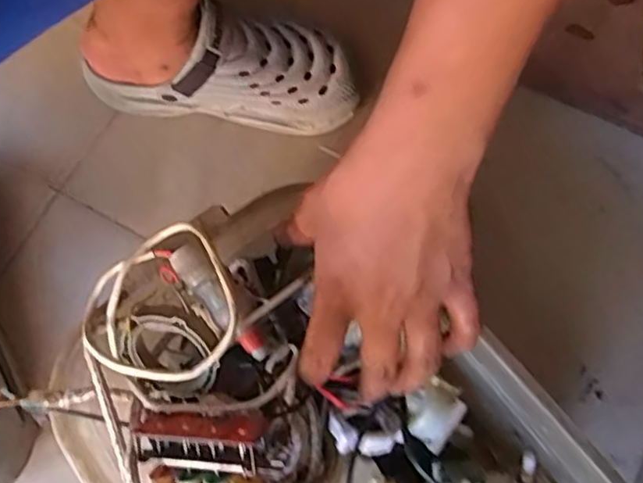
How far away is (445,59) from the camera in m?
0.28

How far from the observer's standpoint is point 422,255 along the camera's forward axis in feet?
1.05

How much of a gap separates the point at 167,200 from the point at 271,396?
1.010 ft

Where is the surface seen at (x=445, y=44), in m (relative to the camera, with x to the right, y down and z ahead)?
(0.057, -0.091, 0.281)

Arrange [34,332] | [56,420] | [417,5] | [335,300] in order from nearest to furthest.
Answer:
[417,5]
[335,300]
[56,420]
[34,332]

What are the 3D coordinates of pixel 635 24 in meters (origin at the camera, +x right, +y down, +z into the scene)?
(0.249, -0.171, 0.478)

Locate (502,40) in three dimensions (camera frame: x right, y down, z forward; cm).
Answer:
(8.4, -9.3, 28.0)

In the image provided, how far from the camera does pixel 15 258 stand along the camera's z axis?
0.59 m

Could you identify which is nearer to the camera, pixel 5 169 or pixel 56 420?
pixel 56 420

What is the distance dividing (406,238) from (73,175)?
43.3 centimetres

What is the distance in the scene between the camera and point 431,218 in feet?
1.02

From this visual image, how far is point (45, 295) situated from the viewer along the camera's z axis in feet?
1.93

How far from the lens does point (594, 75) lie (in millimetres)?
561

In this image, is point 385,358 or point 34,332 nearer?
point 385,358

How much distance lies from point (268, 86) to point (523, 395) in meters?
0.36

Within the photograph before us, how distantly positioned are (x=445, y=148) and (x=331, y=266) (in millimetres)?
88

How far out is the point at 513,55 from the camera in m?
0.28

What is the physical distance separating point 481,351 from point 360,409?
0.09 metres

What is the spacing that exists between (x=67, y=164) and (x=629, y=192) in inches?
22.44

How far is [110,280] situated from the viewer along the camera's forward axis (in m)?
0.39

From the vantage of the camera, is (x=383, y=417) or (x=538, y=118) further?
(x=538, y=118)

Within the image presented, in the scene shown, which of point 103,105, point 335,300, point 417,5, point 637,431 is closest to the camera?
point 417,5

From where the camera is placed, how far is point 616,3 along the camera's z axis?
480 mm
